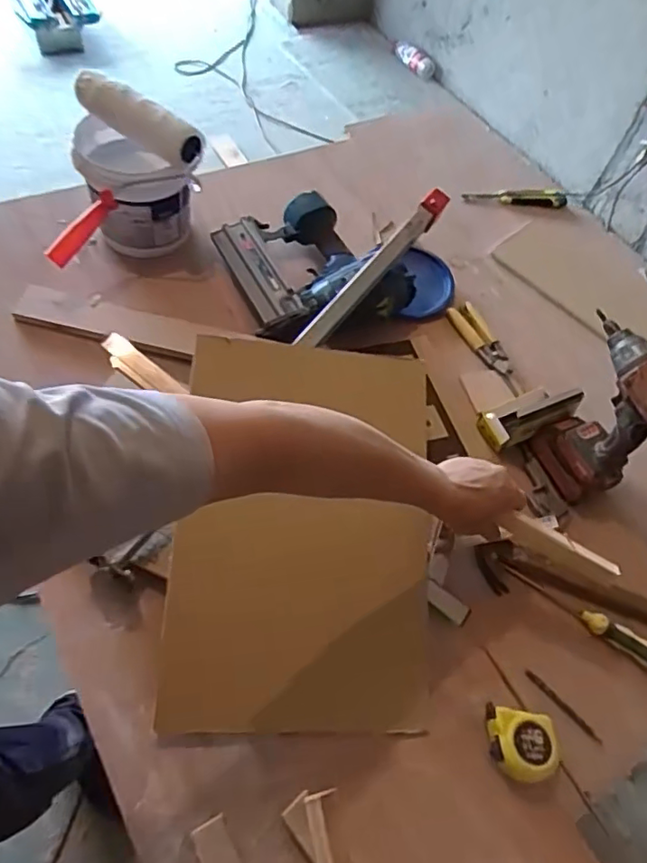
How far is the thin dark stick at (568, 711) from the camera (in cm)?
67.5
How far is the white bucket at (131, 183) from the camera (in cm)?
86.2
